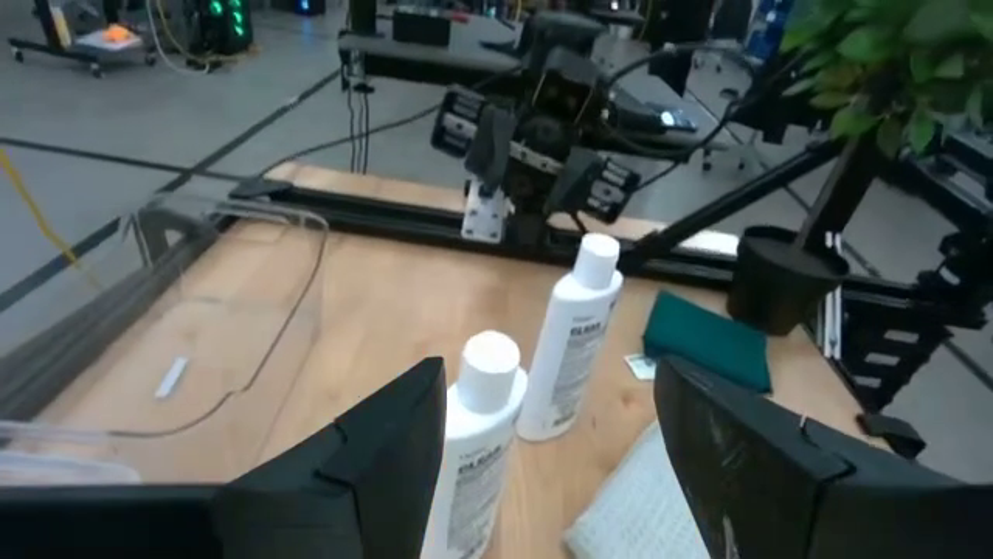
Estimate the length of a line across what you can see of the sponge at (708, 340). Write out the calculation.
True size ≈ 12.6 cm
Edges: (649, 321), (766, 359)
Apparent size = √((766 − 649)² + (359 − 321)²) = 123 px
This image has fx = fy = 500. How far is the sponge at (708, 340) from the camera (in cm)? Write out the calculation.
Depth = focal length × true size / apparent size = 500 × 12.6 / 123 = 51.2 cm
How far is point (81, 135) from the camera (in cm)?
267.6
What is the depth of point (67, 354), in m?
0.40
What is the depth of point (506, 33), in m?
1.15
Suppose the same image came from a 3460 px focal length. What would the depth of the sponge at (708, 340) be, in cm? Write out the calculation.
Depth = focal length × true size / apparent size = 3460 × 12.6 / 123 = 354.4 cm
